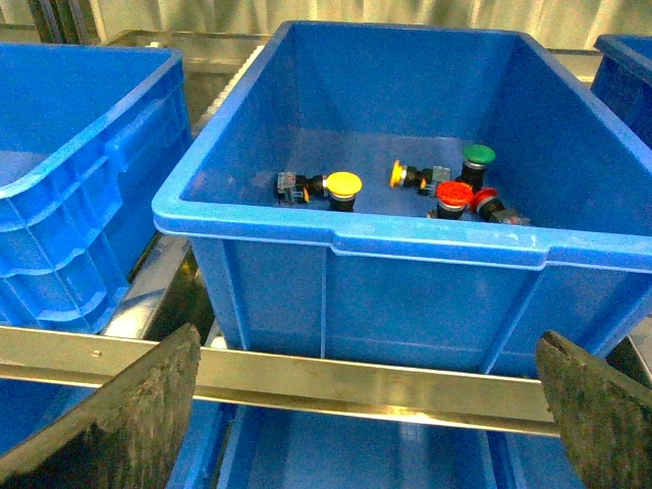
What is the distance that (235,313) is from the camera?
11.91 inches

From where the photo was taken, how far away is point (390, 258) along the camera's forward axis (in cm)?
25.2

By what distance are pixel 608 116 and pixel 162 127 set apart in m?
0.450

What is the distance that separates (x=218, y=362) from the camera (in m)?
0.343

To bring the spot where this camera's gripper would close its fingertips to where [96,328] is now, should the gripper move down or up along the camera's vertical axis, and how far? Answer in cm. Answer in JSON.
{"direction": "down", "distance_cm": 4.9}

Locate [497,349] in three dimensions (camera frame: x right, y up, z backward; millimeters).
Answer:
(130, -74, -303)

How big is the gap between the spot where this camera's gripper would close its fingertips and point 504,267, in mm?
176

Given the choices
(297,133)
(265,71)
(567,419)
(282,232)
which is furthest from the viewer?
(297,133)

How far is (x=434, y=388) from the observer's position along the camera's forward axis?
33.0 cm

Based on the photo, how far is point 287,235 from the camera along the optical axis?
24.0 cm

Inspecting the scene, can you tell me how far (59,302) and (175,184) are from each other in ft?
0.566

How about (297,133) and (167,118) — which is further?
(297,133)

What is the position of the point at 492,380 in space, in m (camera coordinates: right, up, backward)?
(0.130, -0.100, -0.313)

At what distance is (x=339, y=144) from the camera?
66.6 centimetres

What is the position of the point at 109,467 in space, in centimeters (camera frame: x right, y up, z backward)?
(-3.4, -3.5, -6.4)

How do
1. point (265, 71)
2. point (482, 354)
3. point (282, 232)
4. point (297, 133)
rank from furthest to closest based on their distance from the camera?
point (297, 133) → point (265, 71) → point (482, 354) → point (282, 232)

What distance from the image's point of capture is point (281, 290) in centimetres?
29.0

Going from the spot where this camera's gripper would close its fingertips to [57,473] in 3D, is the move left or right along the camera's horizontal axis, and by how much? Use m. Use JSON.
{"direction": "left", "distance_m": 0.046}

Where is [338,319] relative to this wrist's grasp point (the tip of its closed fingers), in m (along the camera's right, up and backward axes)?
(0.002, -0.030, -0.205)

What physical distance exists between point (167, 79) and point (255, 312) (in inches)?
12.14

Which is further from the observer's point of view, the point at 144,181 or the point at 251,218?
the point at 144,181

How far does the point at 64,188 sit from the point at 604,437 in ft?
1.184

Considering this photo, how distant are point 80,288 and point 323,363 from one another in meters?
0.216

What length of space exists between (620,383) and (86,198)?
370mm

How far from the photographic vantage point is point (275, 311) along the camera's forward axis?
1.010 feet

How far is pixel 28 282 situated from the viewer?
0.327m

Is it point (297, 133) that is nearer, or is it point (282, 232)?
point (282, 232)
